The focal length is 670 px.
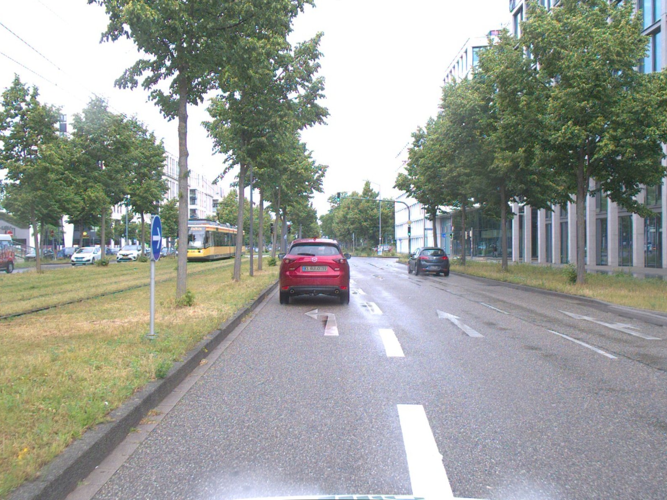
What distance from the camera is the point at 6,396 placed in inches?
245

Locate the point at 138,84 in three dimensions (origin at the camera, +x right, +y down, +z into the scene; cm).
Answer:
(-366, -295, 1260)

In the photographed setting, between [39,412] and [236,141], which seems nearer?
[39,412]

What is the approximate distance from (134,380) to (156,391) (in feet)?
1.17

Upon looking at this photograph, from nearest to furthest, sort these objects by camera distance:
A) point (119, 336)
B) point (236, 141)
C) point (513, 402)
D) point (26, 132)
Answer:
point (513, 402) → point (119, 336) → point (236, 141) → point (26, 132)

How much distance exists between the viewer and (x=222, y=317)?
12.4 m

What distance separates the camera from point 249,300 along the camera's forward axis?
53.5 ft

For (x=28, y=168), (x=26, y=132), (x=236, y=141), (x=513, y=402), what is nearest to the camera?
(x=513, y=402)

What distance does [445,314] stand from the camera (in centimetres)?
1544

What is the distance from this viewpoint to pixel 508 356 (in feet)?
31.2

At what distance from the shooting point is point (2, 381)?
6.86m

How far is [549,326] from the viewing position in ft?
43.0

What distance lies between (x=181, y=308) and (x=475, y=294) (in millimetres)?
10294

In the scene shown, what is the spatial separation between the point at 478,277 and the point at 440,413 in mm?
25896

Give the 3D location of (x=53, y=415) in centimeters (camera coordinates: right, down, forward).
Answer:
(-222, 125, 536)

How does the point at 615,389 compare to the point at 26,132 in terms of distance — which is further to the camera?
the point at 26,132

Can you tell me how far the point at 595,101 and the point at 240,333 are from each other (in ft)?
50.0

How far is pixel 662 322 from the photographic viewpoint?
45.4 ft

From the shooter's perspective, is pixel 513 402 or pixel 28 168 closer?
pixel 513 402

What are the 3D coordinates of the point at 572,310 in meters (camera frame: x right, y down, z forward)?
(5.77, 1.38, 16.22)

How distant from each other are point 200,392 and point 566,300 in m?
14.2

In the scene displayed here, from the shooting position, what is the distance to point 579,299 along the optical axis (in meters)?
19.4

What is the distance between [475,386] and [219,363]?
336cm
